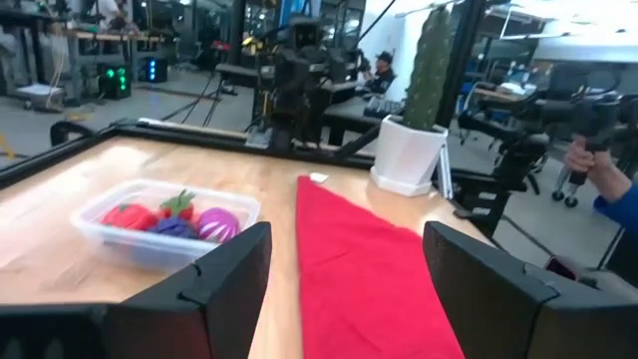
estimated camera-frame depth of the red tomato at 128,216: 33.5 cm
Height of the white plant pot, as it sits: 12.5 cm
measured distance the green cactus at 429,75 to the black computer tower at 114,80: 415.2 cm
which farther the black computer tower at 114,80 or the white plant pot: the black computer tower
